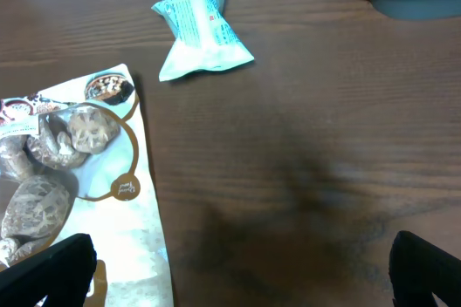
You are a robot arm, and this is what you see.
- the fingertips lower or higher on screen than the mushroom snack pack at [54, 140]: lower
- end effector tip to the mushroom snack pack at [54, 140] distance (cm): 19.3
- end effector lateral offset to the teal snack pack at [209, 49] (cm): left 1.6
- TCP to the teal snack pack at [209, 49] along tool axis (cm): 19.9
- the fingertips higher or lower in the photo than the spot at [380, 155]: lower
